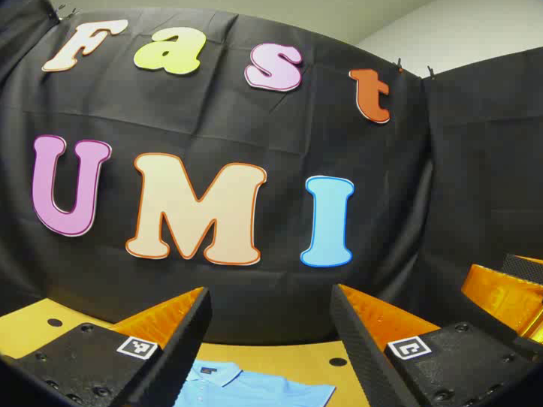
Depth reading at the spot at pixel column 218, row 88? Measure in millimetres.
roughly 632 millimeters
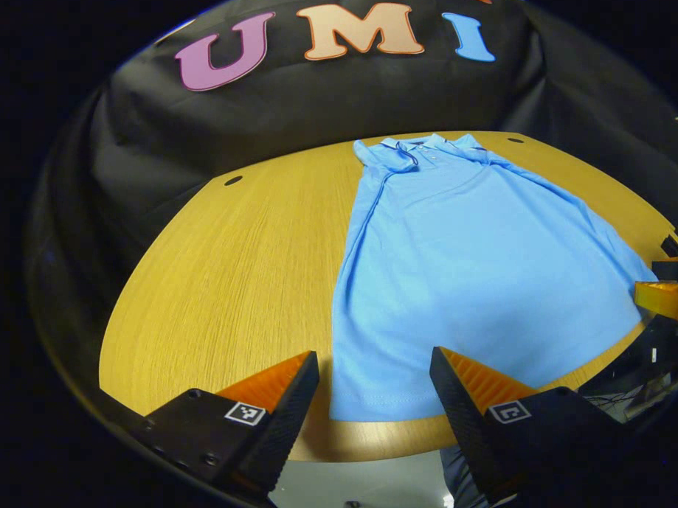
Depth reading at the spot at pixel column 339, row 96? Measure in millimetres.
roughly 517 millimeters
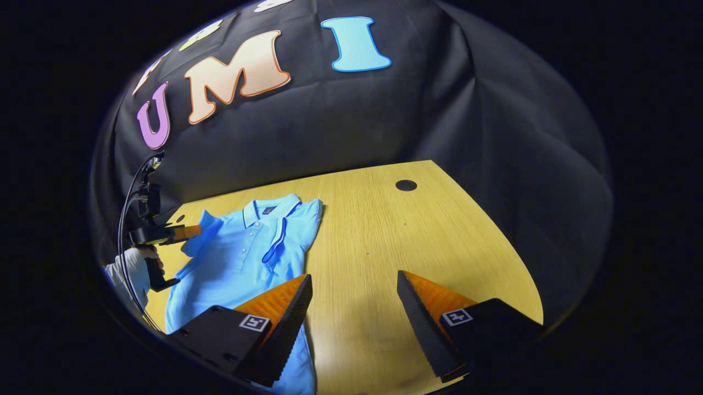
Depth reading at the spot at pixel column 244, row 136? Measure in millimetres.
roughly 413 millimeters
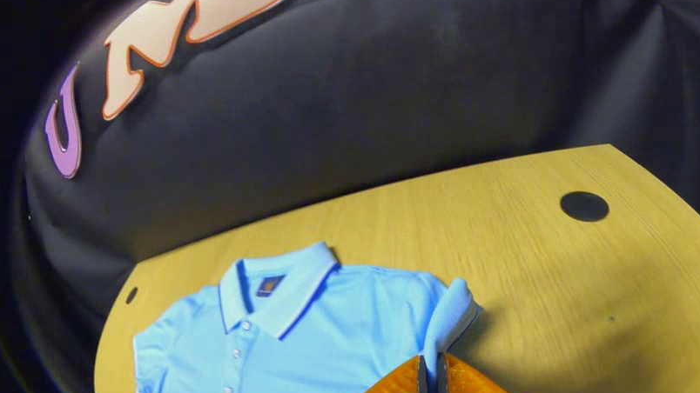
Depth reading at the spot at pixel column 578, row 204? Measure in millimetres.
roughly 210 millimeters
